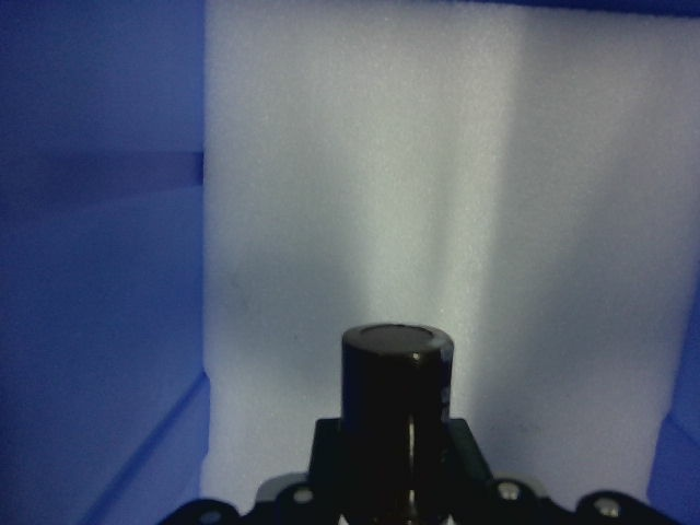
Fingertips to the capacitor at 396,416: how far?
46 millimetres

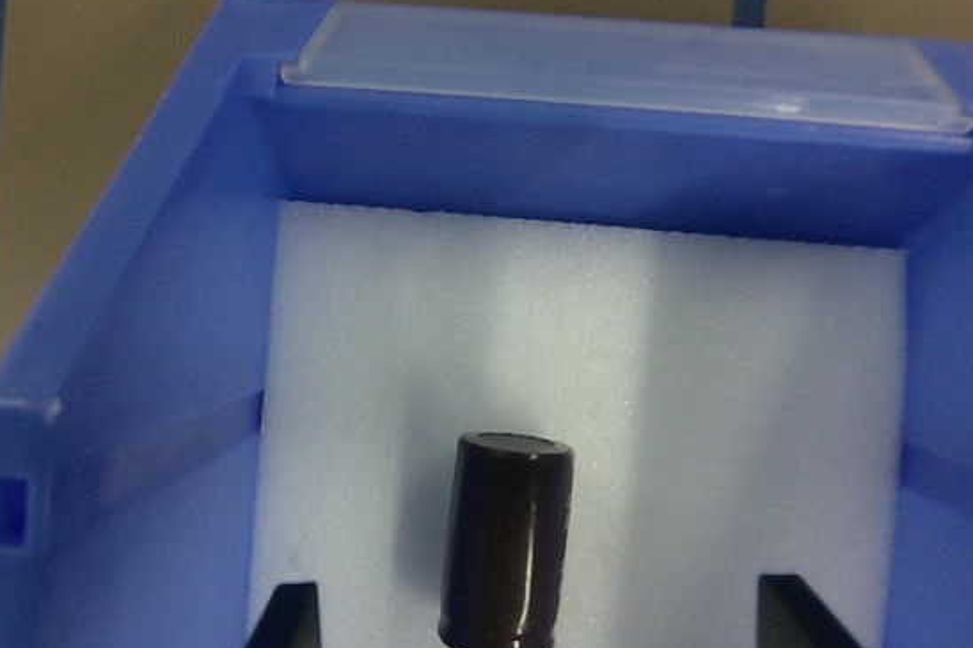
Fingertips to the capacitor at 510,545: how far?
32 millimetres

